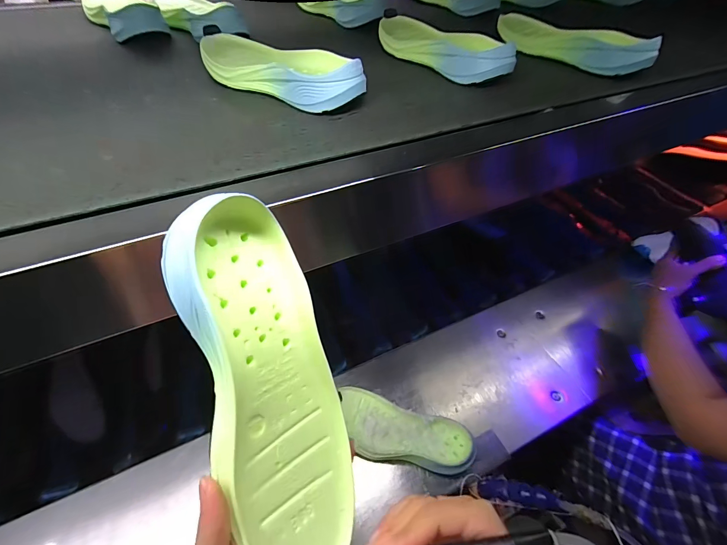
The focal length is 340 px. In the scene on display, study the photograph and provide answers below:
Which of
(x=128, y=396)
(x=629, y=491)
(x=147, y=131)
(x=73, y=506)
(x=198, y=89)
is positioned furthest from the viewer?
(x=629, y=491)

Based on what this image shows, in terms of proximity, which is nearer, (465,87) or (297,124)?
(297,124)

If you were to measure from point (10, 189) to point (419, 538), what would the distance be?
41.1 cm

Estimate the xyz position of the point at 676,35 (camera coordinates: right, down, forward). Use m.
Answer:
(0.601, -0.457, 0.649)

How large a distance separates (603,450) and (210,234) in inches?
33.45

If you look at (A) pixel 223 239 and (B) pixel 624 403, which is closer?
(A) pixel 223 239

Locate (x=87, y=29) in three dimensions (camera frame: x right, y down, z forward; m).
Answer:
(-0.472, -0.415, 0.561)

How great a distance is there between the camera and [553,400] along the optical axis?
622mm

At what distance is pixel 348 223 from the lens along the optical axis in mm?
758

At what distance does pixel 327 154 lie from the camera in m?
0.34

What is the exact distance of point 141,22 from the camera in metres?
0.51

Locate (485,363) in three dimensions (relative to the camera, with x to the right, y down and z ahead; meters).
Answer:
(0.234, 0.175, 0.656)

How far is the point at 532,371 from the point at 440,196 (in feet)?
1.26

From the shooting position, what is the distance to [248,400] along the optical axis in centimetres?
23.0

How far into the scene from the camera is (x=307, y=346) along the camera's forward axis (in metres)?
0.26

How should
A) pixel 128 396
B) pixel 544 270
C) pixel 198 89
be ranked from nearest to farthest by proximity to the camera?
pixel 198 89, pixel 128 396, pixel 544 270

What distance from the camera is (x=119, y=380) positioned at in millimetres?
570

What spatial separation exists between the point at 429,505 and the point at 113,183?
13.99 inches

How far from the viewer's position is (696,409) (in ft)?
1.60

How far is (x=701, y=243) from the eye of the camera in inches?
23.41

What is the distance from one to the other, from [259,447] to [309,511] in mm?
61

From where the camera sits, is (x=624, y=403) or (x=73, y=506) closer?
(x=73, y=506)

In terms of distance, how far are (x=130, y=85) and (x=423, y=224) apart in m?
0.55
